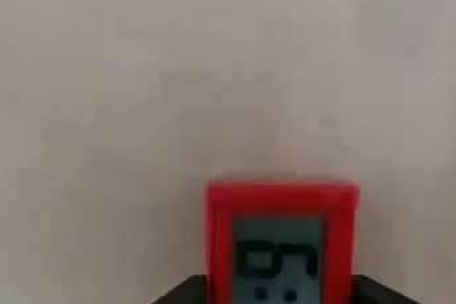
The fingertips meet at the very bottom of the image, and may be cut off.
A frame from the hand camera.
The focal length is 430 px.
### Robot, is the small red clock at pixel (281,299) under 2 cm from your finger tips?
Yes.

